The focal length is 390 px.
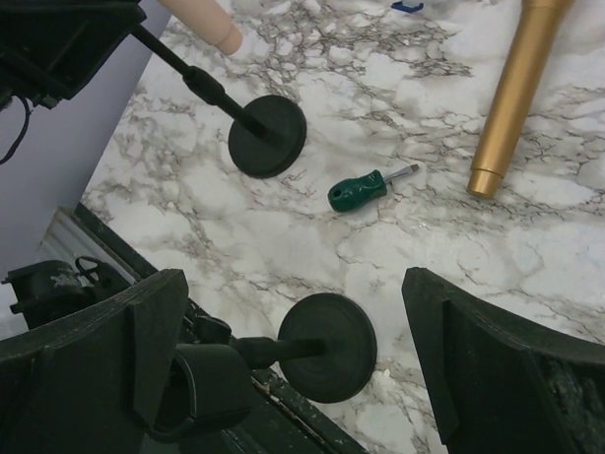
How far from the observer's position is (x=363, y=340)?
37.3 centimetres

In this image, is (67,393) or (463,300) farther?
(463,300)

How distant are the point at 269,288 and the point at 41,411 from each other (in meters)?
0.388

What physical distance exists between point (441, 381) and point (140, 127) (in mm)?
666

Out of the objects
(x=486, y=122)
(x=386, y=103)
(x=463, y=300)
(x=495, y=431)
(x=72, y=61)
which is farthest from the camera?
(x=386, y=103)

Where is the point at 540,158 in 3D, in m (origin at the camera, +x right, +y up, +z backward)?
(0.214, 0.062, -0.341)

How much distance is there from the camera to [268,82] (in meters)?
0.530

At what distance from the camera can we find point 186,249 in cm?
53.9

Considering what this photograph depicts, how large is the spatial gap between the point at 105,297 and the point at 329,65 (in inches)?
17.11

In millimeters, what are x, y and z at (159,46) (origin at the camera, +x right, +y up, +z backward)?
(-126, 159, -340)

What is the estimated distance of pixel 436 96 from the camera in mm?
403

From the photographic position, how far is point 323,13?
50.7 cm

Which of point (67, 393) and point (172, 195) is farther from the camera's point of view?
point (172, 195)

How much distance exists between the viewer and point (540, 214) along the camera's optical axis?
0.331 m

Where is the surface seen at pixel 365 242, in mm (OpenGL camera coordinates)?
(66, -17, -409)

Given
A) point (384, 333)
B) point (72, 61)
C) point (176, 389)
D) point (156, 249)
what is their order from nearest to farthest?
point (176, 389)
point (72, 61)
point (384, 333)
point (156, 249)

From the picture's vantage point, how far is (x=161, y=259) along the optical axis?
56.1 centimetres

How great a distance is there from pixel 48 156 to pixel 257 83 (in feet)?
1.340

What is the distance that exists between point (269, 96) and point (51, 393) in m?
0.471

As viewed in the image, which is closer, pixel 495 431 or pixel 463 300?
pixel 495 431

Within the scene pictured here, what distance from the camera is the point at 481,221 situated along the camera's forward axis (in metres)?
0.355

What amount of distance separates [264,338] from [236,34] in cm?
27.0

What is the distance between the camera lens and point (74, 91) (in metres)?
0.298
